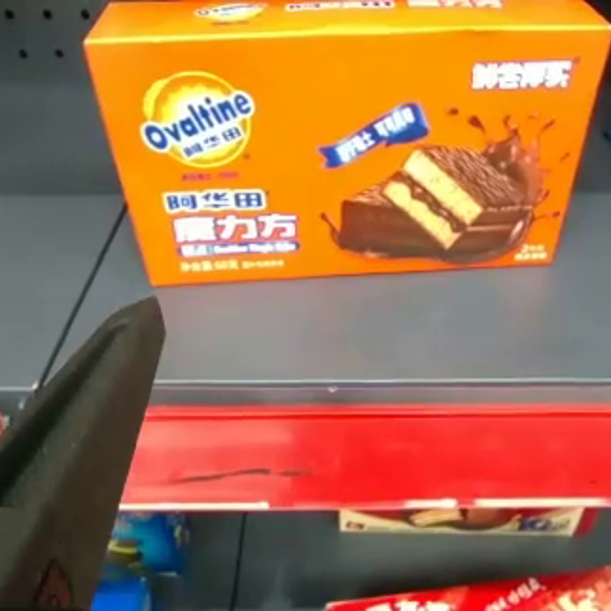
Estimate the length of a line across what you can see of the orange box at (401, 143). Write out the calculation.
Physical span: about 18.7 cm
Edges: (110, 143), (583, 143)
Apparent span = 583 - 110 = 473 px
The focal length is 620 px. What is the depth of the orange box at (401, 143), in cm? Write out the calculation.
Distance = focal length * physical span / apparent span = 620 * 18.7 / 473 = 24.5 cm
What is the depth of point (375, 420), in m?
0.229
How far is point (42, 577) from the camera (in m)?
0.074
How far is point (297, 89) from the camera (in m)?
0.218
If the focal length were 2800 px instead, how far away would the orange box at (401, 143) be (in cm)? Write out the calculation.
Distance = focal length * physical span / apparent span = 2800 * 18.7 / 473 = 110.7 cm
